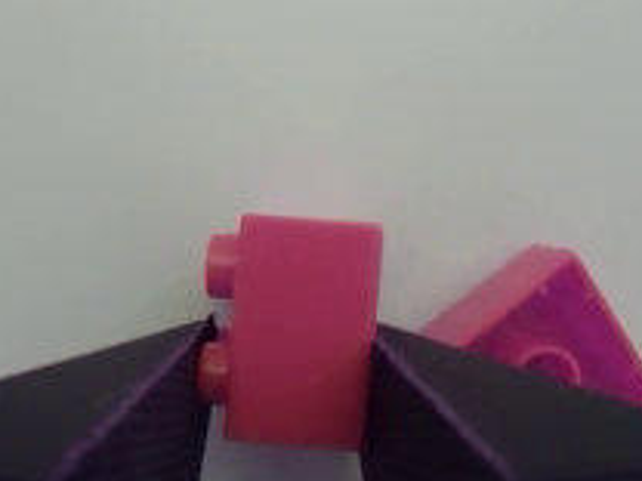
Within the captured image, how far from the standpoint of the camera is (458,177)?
4.93 inches

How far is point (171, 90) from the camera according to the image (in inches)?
4.77

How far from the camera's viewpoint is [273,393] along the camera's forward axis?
108 millimetres

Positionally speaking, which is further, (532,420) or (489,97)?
(489,97)

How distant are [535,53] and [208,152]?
6.4cm

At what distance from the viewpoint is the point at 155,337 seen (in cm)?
10.8

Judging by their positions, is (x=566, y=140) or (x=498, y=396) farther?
(x=566, y=140)

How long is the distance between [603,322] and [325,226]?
0.059 m

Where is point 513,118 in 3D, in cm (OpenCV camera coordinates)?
(3.6, -2.2, 12.5)

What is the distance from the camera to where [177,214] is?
12.2cm

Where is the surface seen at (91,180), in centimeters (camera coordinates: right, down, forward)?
(-4.1, -1.0, 12.1)

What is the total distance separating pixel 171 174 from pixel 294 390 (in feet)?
0.144

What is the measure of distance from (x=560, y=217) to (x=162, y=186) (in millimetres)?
74

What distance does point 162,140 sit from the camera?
0.122m

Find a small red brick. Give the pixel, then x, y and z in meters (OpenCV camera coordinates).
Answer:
[300,328], at (-0.003, 0.014, 0.108)

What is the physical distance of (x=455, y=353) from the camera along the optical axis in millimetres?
98

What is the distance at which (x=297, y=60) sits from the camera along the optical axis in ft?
0.402
